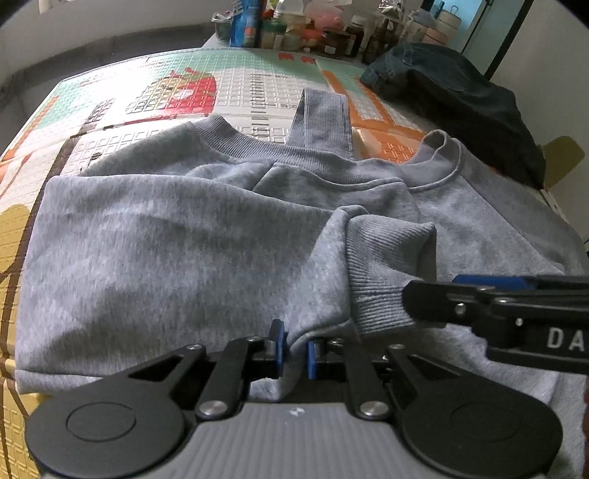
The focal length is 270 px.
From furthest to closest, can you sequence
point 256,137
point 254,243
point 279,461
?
point 256,137 → point 254,243 → point 279,461

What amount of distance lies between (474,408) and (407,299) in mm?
77

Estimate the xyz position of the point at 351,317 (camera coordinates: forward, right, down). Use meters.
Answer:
(0.129, 0.027, 0.029)

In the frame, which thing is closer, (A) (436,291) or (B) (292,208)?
(A) (436,291)

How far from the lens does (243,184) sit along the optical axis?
0.650 feet

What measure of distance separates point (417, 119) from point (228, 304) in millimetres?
447

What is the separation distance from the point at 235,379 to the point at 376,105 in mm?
459

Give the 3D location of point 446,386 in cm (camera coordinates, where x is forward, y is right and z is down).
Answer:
(6.1, 4.1, 3.5)

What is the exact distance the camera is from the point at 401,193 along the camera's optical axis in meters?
0.228

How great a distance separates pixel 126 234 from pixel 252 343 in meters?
0.109

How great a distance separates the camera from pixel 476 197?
0.291 m

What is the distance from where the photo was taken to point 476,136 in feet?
1.203

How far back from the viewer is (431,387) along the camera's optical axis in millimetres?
62

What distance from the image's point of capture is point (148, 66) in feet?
1.203

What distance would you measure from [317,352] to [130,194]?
15.5 centimetres

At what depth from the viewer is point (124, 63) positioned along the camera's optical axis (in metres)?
0.378

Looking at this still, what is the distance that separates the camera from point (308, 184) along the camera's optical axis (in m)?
0.212

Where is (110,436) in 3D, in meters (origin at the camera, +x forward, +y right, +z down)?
(0.039, -0.040, 0.038)

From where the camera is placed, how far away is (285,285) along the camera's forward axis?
0.169 m

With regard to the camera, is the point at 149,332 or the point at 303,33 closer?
the point at 149,332

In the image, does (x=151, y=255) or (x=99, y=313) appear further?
(x=151, y=255)

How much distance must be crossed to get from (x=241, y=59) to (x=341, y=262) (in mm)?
472

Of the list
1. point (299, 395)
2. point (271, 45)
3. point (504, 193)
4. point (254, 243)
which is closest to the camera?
point (299, 395)
